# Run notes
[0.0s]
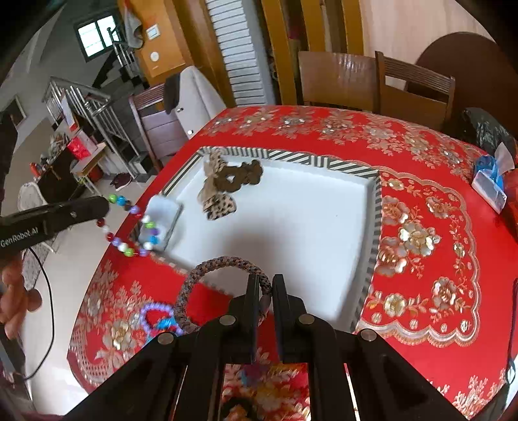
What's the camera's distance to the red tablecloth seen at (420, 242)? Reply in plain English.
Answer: Along the camera's viewing axis, the red tablecloth seen at (420, 242) is 21.1 centimetres out.
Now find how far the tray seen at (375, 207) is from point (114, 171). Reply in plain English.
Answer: The Euclidean distance from point (114, 171) to the tray seen at (375, 207) measures 293.5 centimetres.
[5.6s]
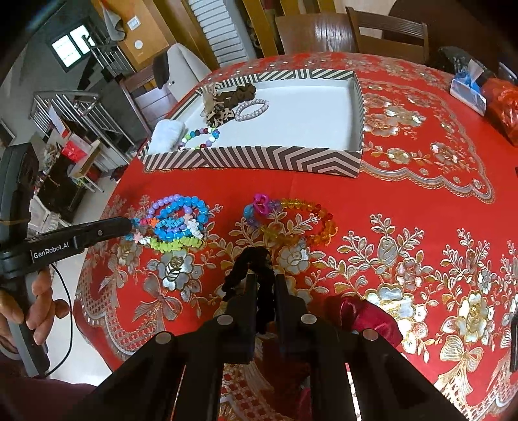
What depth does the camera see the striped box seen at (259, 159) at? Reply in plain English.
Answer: The camera's distance to the striped box seen at (259, 159) comes out to 20.4 centimetres.
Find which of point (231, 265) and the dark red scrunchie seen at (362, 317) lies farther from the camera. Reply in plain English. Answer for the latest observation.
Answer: For point (231, 265) versus the dark red scrunchie seen at (362, 317), the deeper object is point (231, 265).
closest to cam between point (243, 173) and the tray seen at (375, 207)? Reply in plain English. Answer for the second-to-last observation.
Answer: Between the tray seen at (375, 207) and point (243, 173), the nearer to the camera turns out to be the tray seen at (375, 207).
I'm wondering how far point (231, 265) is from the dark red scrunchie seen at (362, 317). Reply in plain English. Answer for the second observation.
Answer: The vector from the dark red scrunchie seen at (362, 317) to point (231, 265) has a length of 12.0 centimetres.
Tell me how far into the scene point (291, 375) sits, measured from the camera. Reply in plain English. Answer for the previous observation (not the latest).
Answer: Measured from the camera, point (291, 375) is 16.4 centimetres away.
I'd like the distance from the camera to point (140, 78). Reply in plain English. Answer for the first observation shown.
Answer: Point (140, 78) lies at roughly 214.1 centimetres from the camera.
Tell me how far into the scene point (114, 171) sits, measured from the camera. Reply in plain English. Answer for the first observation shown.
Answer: The image puts point (114, 171) at a depth of 209.9 centimetres.
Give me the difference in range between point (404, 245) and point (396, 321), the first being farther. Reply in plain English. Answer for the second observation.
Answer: Point (404, 245) sits deeper in the scene than point (396, 321), by 2.3 centimetres.
